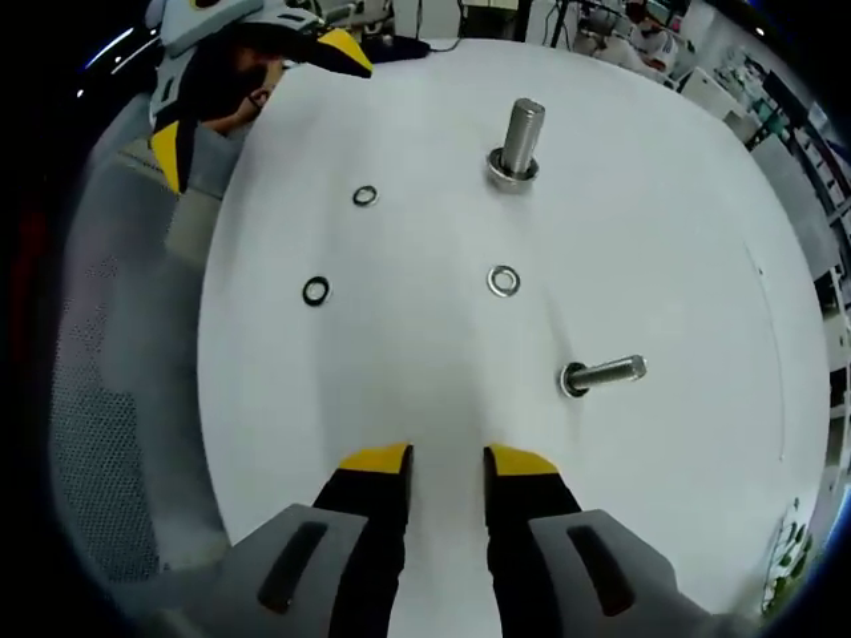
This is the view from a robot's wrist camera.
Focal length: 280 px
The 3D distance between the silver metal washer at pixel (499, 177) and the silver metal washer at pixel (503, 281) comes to 2.8 inches.
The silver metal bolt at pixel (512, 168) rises 2.6 inches from the work surface.
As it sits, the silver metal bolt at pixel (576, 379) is 2.3 inches tall.
